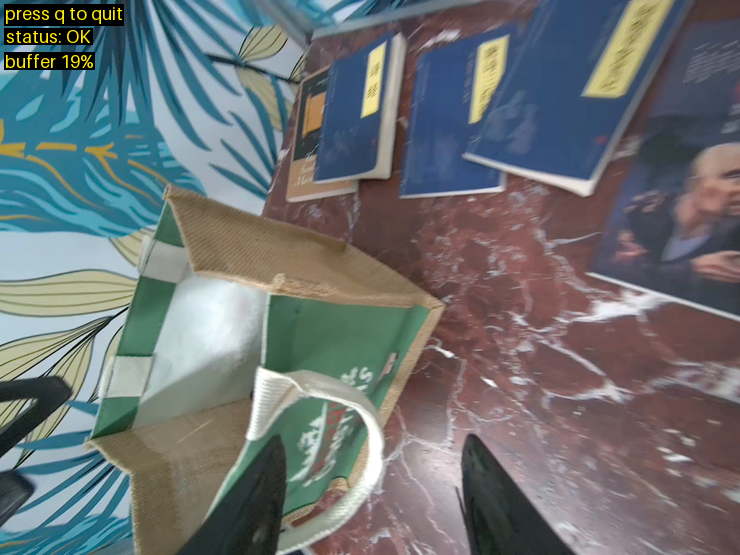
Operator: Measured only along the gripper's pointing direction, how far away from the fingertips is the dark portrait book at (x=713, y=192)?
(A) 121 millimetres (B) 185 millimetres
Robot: (B)
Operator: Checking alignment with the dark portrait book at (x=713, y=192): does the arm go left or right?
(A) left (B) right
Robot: (B)
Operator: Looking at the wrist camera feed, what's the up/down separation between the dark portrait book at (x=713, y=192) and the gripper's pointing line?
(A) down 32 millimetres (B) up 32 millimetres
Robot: (B)
